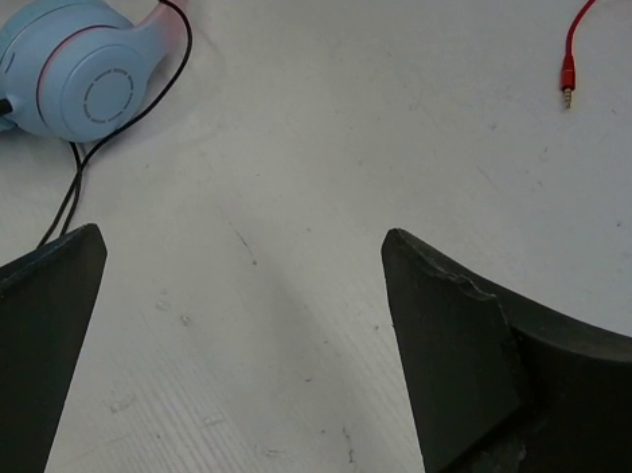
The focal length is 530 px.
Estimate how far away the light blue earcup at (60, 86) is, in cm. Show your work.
True span: about 8.1 cm
Endpoints: (37, 133), (103, 2)
Apparent span = sqrt((103 - 37)^2 + (133 - 2)^2) = 147 px
Distance from the camera = focal length * true span / apparent span = 530 * 8.1 / 147 = 29.2 cm
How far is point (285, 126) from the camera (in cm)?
32.0
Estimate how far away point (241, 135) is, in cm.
32.1
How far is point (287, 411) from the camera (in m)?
0.259
